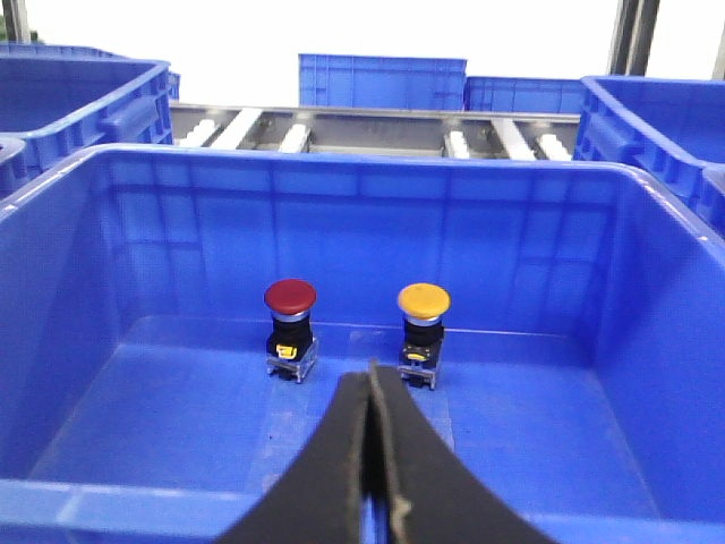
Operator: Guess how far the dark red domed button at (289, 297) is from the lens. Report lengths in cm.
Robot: 40.5 cm
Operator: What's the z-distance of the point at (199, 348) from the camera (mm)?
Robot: 457 mm
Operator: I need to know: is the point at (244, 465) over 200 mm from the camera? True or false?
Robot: true
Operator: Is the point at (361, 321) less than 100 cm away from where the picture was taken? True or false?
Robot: true
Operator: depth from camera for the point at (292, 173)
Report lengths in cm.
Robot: 42.1 cm
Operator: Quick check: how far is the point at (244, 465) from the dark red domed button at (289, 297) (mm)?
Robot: 116 mm
